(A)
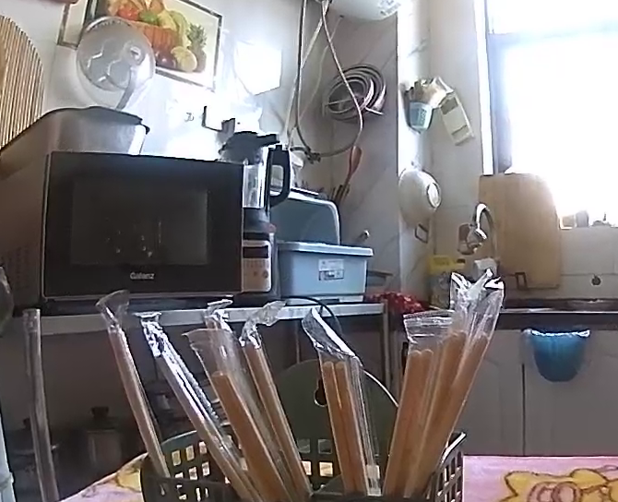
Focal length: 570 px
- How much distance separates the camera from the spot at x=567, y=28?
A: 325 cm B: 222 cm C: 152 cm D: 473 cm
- B
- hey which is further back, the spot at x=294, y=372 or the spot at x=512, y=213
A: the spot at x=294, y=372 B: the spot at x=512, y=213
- B
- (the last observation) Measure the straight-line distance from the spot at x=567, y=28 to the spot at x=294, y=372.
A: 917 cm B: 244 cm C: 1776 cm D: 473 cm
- B
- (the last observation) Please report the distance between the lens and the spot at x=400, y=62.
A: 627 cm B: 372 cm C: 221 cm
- C
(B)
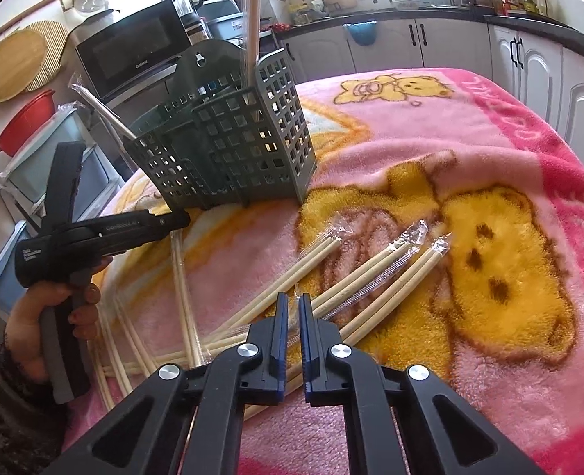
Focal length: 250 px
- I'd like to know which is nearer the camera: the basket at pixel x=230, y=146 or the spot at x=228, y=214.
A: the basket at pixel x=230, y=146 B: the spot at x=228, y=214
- A
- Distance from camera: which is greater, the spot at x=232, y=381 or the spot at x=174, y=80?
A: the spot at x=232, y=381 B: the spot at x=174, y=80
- B
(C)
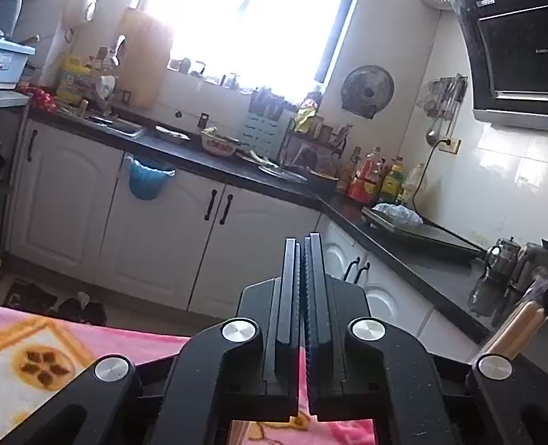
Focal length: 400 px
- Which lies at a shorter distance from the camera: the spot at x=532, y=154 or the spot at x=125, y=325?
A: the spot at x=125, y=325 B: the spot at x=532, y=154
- B
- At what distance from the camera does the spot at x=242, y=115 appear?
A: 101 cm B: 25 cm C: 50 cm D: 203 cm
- D
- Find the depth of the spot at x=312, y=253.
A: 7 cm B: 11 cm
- B
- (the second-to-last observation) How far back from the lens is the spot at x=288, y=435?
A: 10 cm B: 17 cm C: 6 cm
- A
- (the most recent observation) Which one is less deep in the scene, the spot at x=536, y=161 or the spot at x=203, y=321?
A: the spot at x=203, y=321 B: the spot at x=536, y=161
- B
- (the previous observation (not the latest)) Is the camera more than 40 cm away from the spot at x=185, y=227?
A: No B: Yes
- A
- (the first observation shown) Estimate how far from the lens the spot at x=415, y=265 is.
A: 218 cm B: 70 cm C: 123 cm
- A
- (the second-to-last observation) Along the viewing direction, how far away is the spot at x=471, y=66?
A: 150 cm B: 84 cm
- B
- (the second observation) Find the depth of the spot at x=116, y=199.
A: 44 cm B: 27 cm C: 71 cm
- A
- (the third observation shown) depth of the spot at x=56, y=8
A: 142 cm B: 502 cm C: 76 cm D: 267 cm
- A
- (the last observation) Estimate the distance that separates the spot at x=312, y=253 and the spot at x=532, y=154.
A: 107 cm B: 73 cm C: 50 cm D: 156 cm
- D
